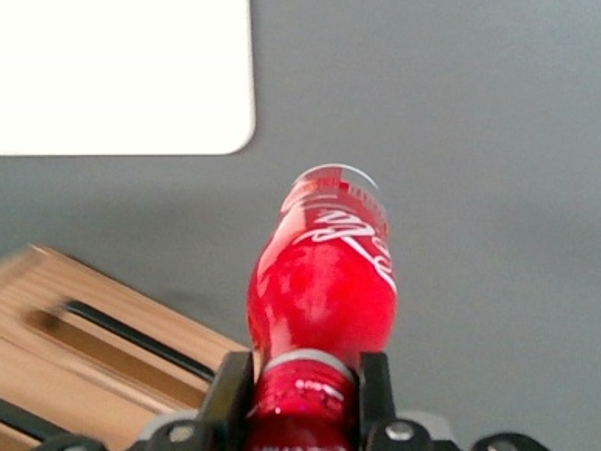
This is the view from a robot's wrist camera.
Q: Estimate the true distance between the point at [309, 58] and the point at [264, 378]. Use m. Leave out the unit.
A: 0.470
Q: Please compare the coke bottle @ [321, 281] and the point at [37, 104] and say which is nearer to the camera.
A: coke bottle @ [321, 281]
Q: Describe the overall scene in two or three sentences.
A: A gripper with black fingers is holding a red bottle with white script lettering by its neck, over a plain grey surface. A light wooden object with black bars is at the lower left, and a bright white panel with a rounded corner is at the upper left.
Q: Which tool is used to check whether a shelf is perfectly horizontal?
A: A spirit level
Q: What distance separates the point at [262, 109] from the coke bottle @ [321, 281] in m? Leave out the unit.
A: 0.442
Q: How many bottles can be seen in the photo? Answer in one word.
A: One
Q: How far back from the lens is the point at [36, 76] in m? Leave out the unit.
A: 0.593
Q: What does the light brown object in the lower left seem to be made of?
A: It seems to be made of wood.
